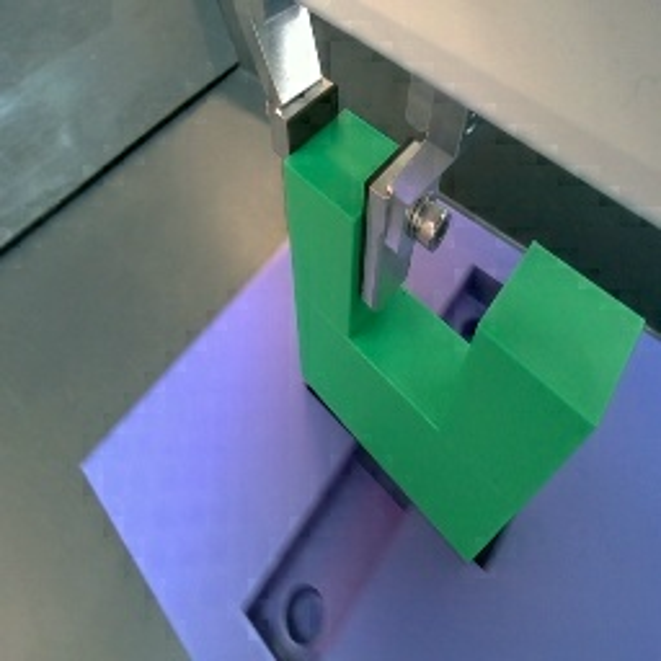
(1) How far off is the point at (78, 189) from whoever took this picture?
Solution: 37 cm
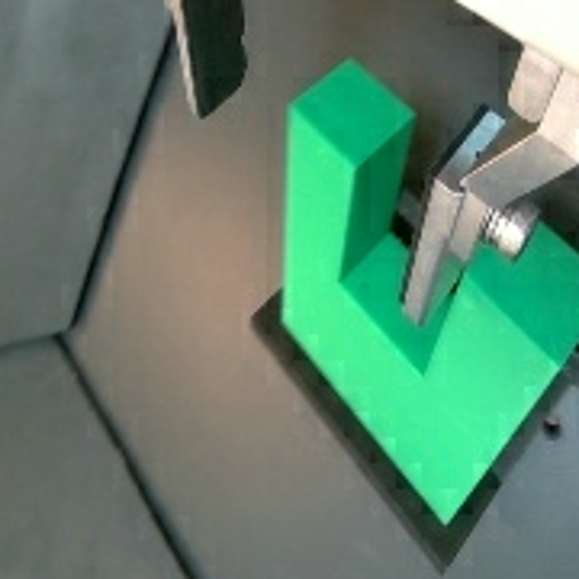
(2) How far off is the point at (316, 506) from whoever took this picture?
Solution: 27 cm
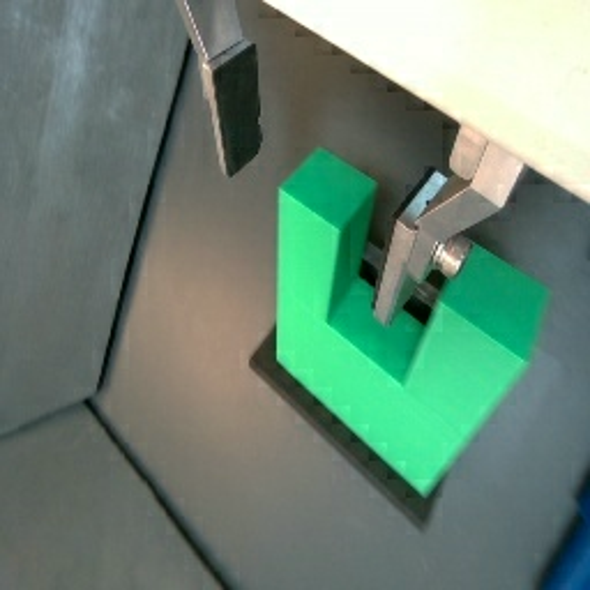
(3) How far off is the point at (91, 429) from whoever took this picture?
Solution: 34 cm
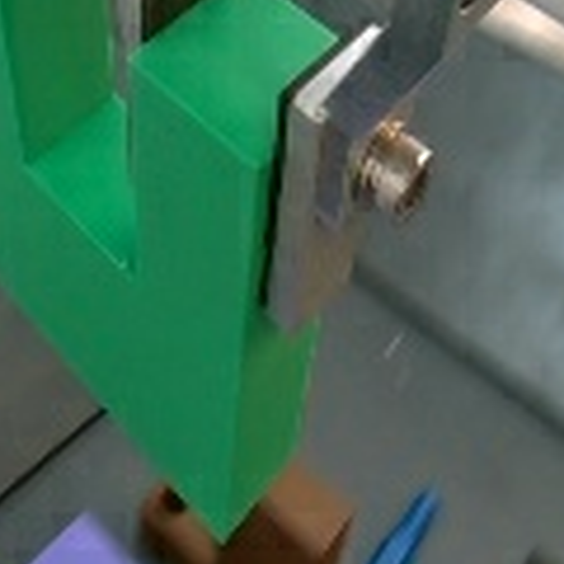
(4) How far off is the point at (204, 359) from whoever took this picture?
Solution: 15 cm
